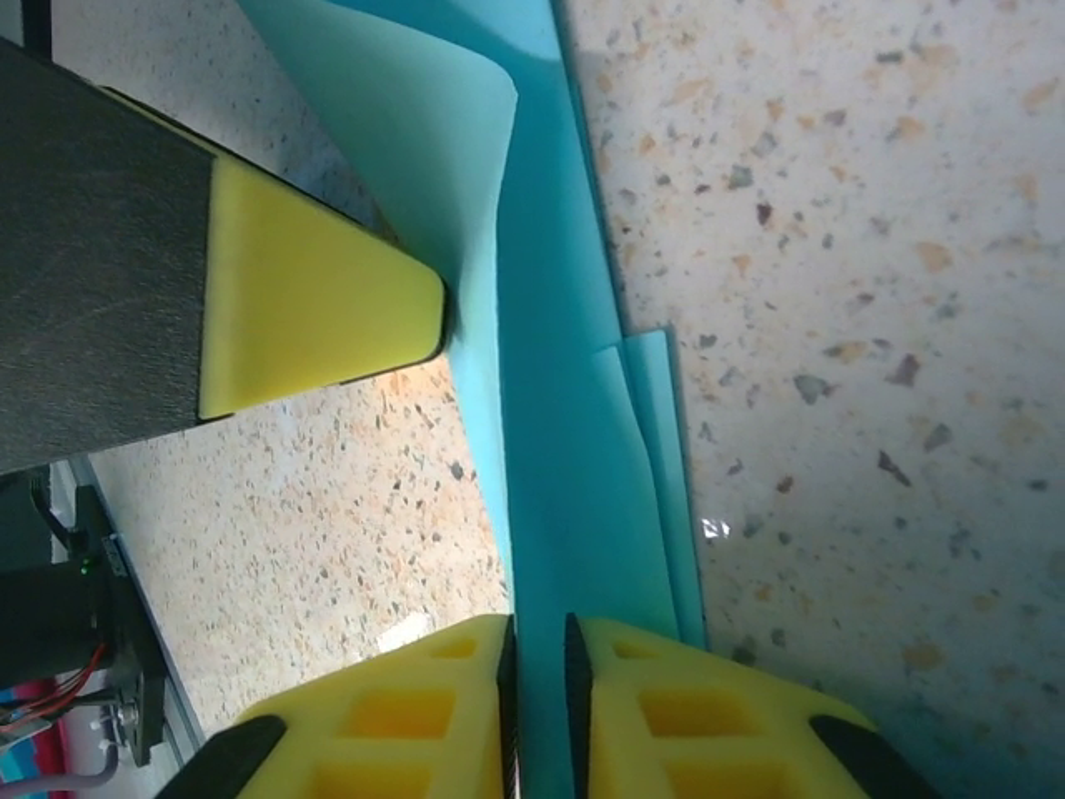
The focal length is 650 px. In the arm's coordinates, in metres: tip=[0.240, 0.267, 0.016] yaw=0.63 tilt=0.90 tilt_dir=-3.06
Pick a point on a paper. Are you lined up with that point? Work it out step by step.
Paper: pixel (423, 87)
Going straight down, the gripper lands at: (544, 648)
Error right in the image ≈ -0.032 m
Error up in the image ≈ 0.090 m
Image right, in the arm's axes = (cos(yaw), sin(yaw)) = (cos(0.63), sin(0.63)) = (0.808, 0.589)
Image up, in the arm's axes = (-sin(yaw), cos(yaw)) = (-0.589, 0.808)
Move = error right * image right + error up * image up = -0.032 * (0.808, 0.589) + 0.090 * (-0.589, 0.808) = (-0.079, 0.054) m
Target = tip + move = (0.240, 0.267) + (-0.079, 0.054) = (0.161, 0.321) m
Length of the move = sqrt((-0.079)^2 + 0.054^2) = 0.096 m
Lined up (within 0.02 m)? 0.096 >= 0.02, so no
